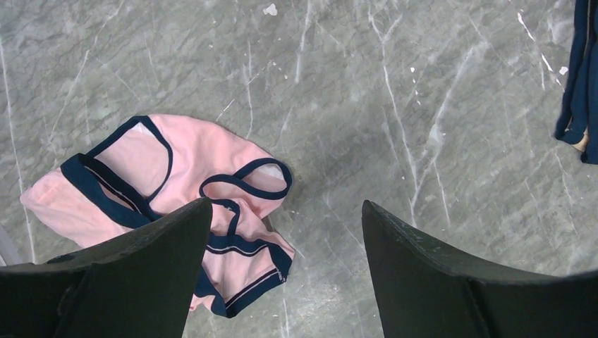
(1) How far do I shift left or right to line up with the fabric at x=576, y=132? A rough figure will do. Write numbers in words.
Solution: Right: two hundred forty-three millimetres.
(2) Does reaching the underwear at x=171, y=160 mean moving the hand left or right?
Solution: Left.
